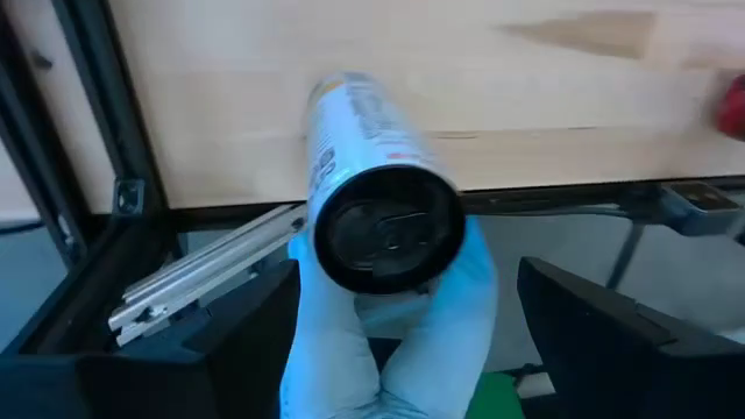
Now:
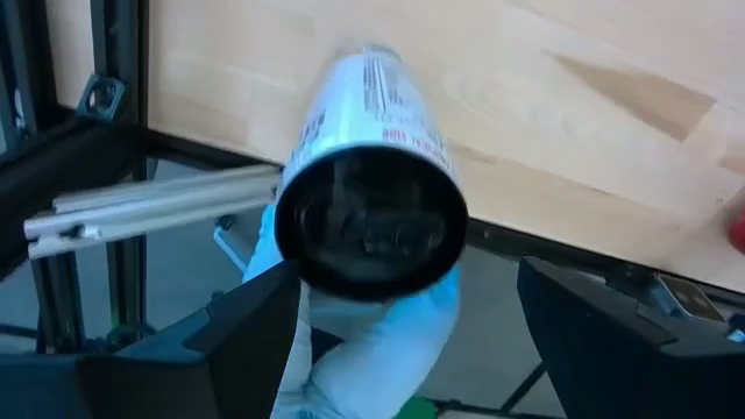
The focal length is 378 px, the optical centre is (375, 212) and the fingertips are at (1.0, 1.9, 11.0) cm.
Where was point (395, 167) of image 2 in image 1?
[399, 179]
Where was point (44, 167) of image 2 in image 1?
[107, 269]
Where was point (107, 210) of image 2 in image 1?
[164, 288]
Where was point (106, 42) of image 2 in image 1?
[118, 152]
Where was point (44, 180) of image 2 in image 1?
[111, 280]
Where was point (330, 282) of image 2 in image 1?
[369, 286]
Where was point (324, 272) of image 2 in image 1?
[362, 279]
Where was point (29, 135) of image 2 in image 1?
[81, 248]
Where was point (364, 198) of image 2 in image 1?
[380, 210]
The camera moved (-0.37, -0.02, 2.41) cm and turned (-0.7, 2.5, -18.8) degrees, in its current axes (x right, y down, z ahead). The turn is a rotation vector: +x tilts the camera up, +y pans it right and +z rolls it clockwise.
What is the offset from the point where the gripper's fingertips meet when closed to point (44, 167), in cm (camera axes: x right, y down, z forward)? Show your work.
In image 1: (107, 269)
Lens distortion: small
Corrected for the turn = (107, 269) rotated by (0.7, -2.5, 18.8) degrees = (78, 171)
Parallax in x = 78 − 44 = 34 px
Pixels from centre = 78 − 375 = -297 px
Depth = (focal length × move right − pixels from centre × move ahead) / parallax = (378 × (-0.37) − (-297) × 2.41) / 34 = (-139.86 − (-715.77)) / 34 = 575.91 / 34 = 16.9 cm
Right of the camera ≈ -15.0 cm
Down from the camera ≈ -2.1 cm
From the fingertips = (right, down, depth) − fingertips = (-15.0, -2.1, 16.9) − (1.0, 1.9, 11.0) = (-16.0, -4.0, 5.9) cm
Between the fingers? no
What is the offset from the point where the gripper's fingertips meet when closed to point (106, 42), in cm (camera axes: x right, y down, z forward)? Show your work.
In image 1: (118, 152)
Lens distortion: small
Corrected for the turn = (118, 152) rotated by (0.7, -2.5, 18.8) degrees = (128, 60)
Parallax in x = 128 − 106 = 22 px
Pixels from centre = 128 − 375 = -247 px
Depth = (focal length × move right − pixels from centre × move ahead) / parallax = (378 × (-0.37) − (-247) × 2.41) / 22 = (-139.86 − (-595.27)) / 22 = 455.41 / 22 = 20.7 cm
Right of the camera ≈ -14.9 cm
Down from the camera ≈ -9.5 cm
From the fingertips = (right, down, depth) − fingertips = (-14.9, -9.5, 20.7) − (1.0, 1.9, 11.0) = (-15.9, -11.4, 9.7) cm
Between the fingers? no
